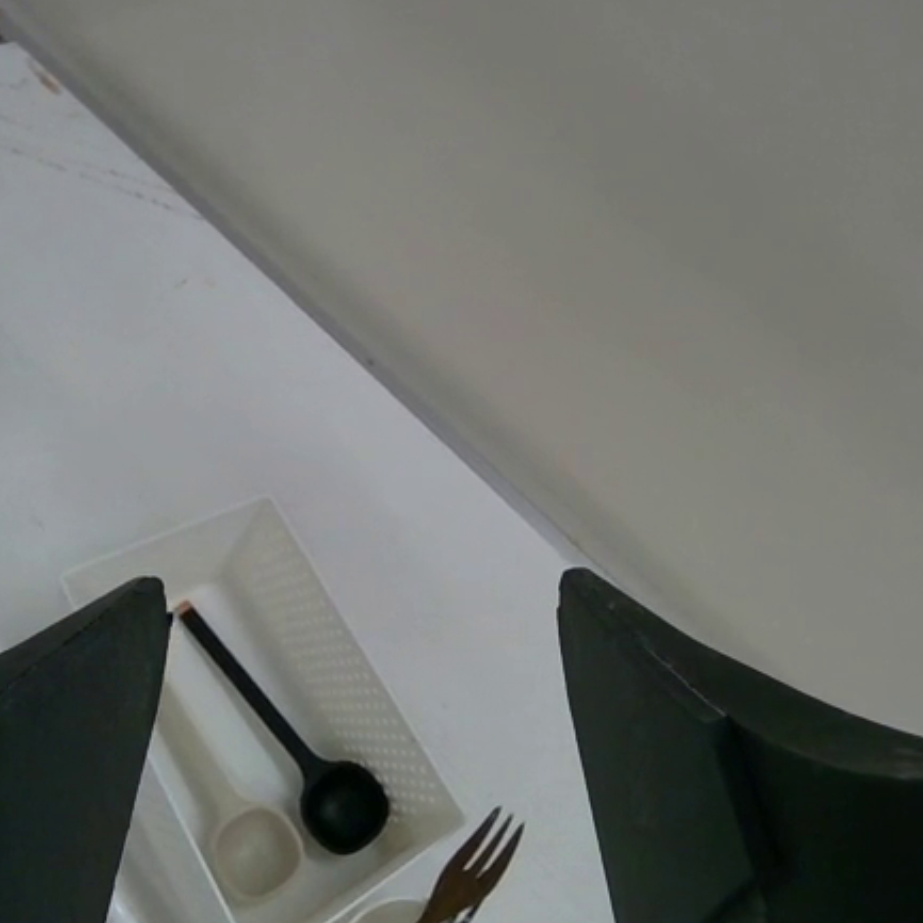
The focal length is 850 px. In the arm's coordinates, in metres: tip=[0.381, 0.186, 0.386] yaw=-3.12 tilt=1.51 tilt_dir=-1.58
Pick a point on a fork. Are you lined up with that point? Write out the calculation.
Fork: pixel (476, 870)
Going straight down, the gripper lands at: (139, 913)
Error right in the picture ≈ 0.137 m
Error up in the picture ≈ 0.009 m
Picture right, in the arm's axes = (cos(yaw), sin(yaw)) = (cos(-3.12), sin(-3.12)) = (-1.000, -0.022)
Picture up, in the arm's axes = (-sin(yaw), cos(yaw)) = (0.022, -1.000)
Move = error right × picture right + error up × picture up = 0.137 × (-1.000, -0.022) + 0.009 × (0.022, -1.000) = (-0.137, -0.012) m
Goal = tip + move = (0.381, 0.186) + (-0.137, -0.012) = (0.244, 0.174) m
Distance to move = √((-0.137)² + (-0.012)²) = 0.138 m
Lined up (within 0.02 m)? 0.138 ≥ 0.02, so no
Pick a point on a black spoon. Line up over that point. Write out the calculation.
Black spoon: pixel (342, 806)
Going straight down, the gripper lands at: (139, 913)
Error right in the picture ≈ 0.096 m
Error up in the picture ≈ 0.054 m
Picture right, in the arm's axes = (cos(yaw), sin(yaw)) = (cos(-3.12), sin(-3.12)) = (-1.000, -0.022)
Picture up, in the arm's axes = (-sin(yaw), cos(yaw)) = (0.022, -1.000)
Move = error right × picture right + error up × picture up = 0.096 × (-1.000, -0.022) + 0.054 × (0.022, -1.000) = (-0.095, -0.056) m
Goal = tip + move = (0.381, 0.186) + (-0.095, -0.056) = (0.286, 0.130) m
Distance to move = √((-0.095)² + (-0.056)²) = 0.110 m
Lined up before the move (within 0.02 m)? 0.110 ≥ 0.02, so no
